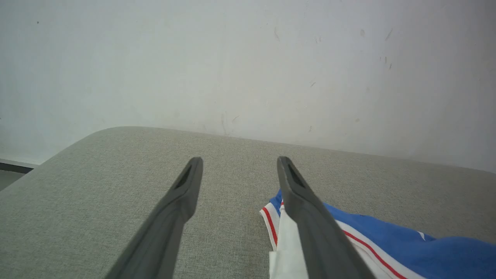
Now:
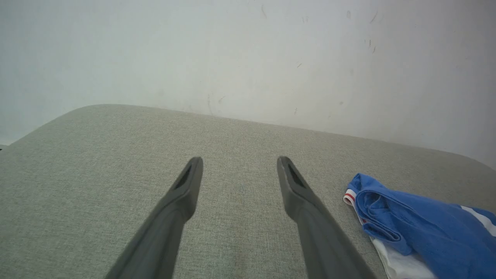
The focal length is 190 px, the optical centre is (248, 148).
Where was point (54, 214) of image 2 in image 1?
[72, 246]
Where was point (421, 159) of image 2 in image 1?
[448, 180]
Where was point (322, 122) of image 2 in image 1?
[338, 139]
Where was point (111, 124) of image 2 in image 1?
[129, 148]
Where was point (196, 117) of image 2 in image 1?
[210, 139]
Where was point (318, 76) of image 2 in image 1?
[333, 94]
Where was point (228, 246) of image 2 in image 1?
out of view
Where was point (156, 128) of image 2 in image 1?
[172, 152]
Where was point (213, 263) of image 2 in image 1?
out of view
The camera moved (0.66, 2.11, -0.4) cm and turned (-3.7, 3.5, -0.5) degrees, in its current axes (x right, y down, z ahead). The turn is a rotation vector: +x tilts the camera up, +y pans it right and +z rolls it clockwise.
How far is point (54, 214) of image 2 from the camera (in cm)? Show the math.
Match in image 1: (72, 246)
Lens distortion: too large to triangulate
Depth ≈ 19.1 cm
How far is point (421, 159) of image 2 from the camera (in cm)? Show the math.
Match in image 1: (448, 180)
Lens distortion: too large to triangulate
Depth ≈ 41.0 cm
